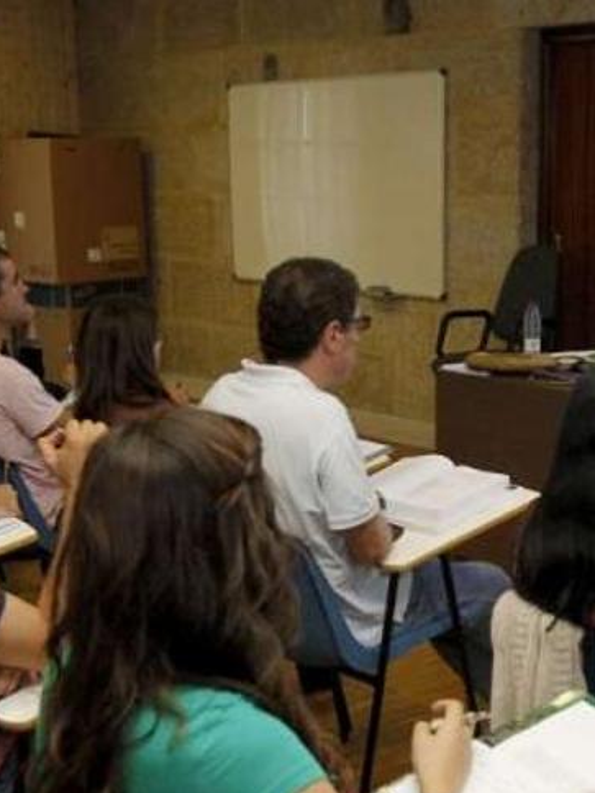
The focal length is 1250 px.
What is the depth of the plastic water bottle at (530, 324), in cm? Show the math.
Edges: (532, 302), (532, 353)
True size ≈ 20.1 cm
Size in pixels = 353 - 302 = 51 px
Depth = focal length × true size / size in pixels = 1250 × 20.1 / 51 = 492.6 cm
